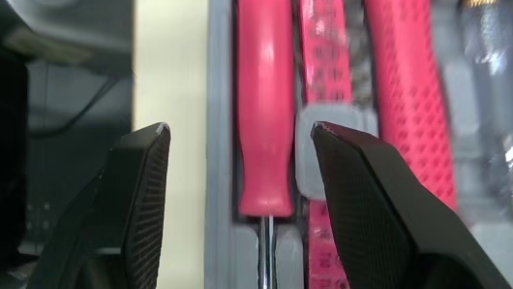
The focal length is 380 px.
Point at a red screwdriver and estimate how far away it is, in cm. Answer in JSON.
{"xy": [265, 116], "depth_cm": 14.1}
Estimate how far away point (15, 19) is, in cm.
24.6
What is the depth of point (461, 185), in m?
0.132
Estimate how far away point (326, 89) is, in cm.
14.3
